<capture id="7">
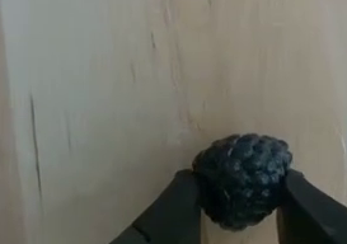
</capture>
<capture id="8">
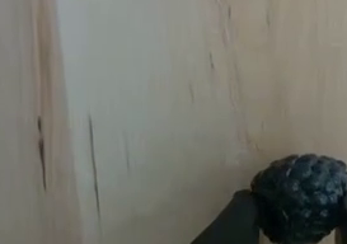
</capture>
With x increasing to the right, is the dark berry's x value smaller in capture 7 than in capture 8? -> Yes
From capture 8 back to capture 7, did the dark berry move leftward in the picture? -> Yes
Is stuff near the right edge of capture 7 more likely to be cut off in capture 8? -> Yes
